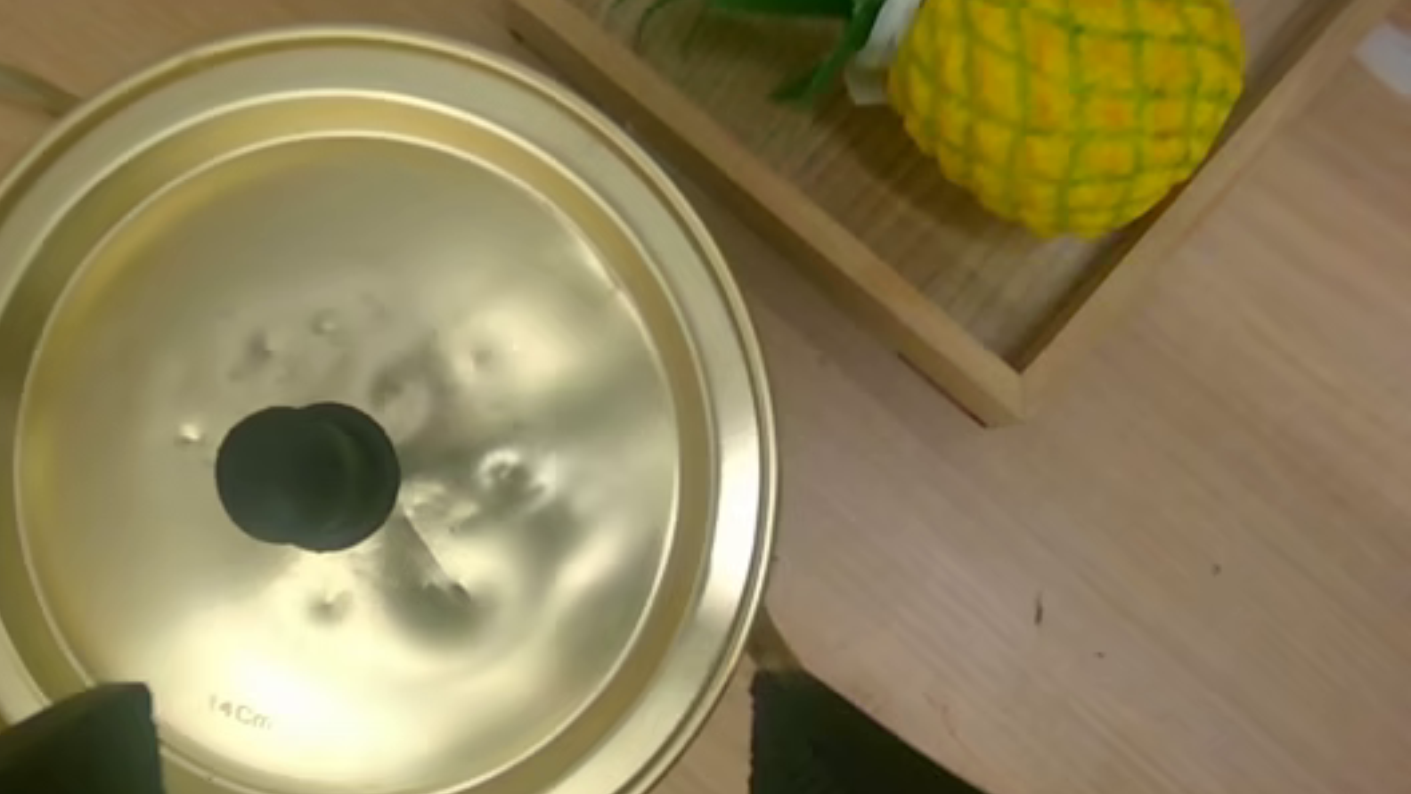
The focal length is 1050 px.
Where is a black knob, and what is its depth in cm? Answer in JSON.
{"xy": [308, 474], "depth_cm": 17.3}
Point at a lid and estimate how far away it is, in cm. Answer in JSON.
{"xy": [503, 372], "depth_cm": 19.9}
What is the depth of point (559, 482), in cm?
19.8
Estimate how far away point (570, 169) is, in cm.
19.8
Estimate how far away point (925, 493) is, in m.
0.265
